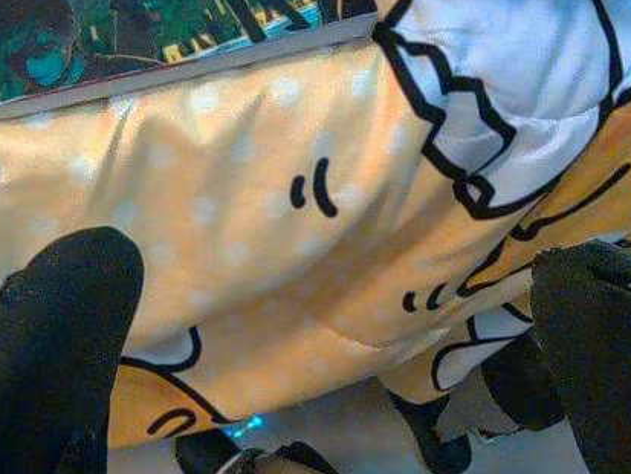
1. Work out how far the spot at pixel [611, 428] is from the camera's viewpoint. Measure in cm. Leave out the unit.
8.1
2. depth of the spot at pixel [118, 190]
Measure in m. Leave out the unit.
0.225
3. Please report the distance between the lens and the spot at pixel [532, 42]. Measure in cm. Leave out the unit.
24.7
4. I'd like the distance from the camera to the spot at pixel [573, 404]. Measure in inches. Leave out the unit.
3.5
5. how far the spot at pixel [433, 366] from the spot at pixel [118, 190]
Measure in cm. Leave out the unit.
38.6
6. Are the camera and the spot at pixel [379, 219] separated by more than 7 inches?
yes
